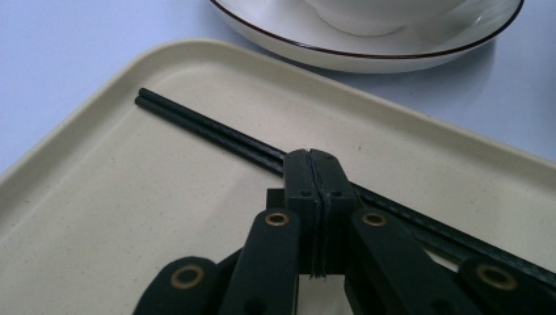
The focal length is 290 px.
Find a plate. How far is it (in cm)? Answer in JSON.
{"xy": [281, 24], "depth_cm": 16.0}
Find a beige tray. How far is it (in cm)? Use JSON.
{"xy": [126, 197], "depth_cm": 10.9}
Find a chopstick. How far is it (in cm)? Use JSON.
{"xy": [446, 240], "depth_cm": 10.2}
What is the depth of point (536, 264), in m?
0.102
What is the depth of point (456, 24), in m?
0.145
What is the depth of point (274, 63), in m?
0.132
